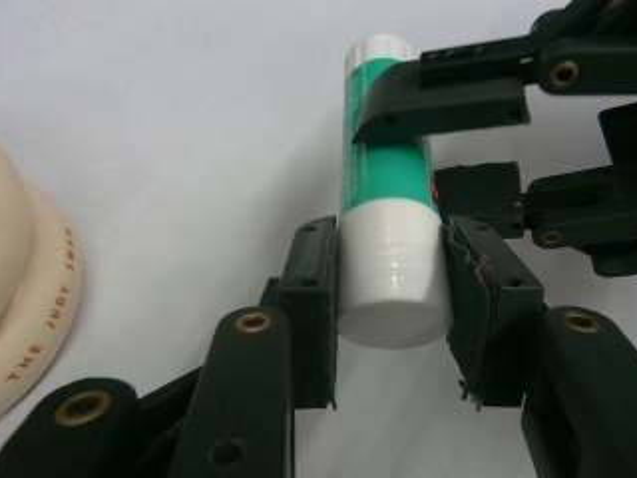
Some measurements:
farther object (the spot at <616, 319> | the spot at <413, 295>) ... The spot at <616, 319>
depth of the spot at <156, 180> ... 0.196 m
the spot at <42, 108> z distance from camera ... 0.215 m
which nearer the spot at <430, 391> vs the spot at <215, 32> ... The spot at <430, 391>
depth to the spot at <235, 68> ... 0.229 m
